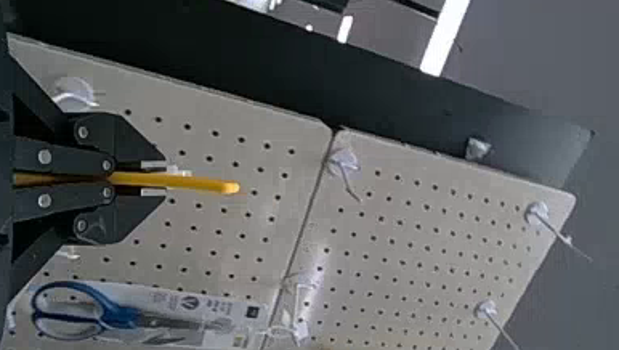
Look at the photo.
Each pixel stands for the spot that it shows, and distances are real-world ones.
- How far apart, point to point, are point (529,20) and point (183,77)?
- 56.4cm
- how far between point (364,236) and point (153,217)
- 26.1cm
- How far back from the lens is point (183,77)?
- 37.5cm
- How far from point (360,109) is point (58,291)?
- 36.3cm
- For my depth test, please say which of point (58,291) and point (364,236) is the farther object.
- point (364,236)
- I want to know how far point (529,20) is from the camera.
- 57.9cm
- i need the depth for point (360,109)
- 42.9cm
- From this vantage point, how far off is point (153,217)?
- 38.8cm
